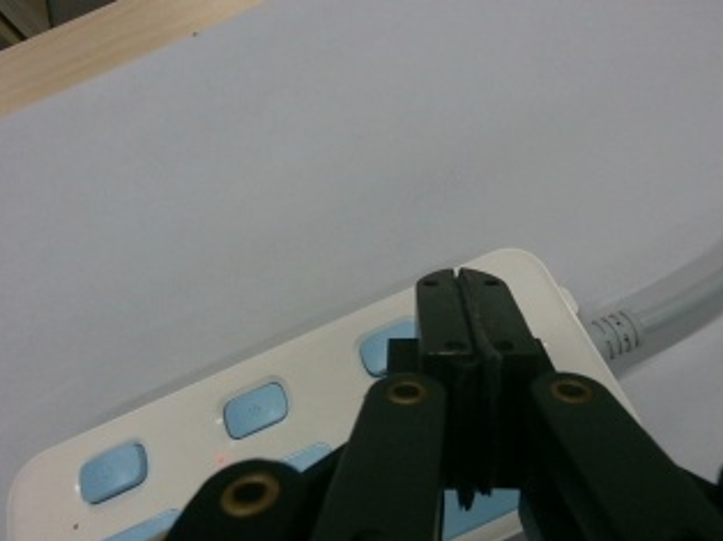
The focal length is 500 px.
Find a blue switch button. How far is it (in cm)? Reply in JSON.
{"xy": [113, 473], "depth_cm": 13.5}
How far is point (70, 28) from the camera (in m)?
0.321
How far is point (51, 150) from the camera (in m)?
0.240
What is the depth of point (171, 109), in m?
0.241
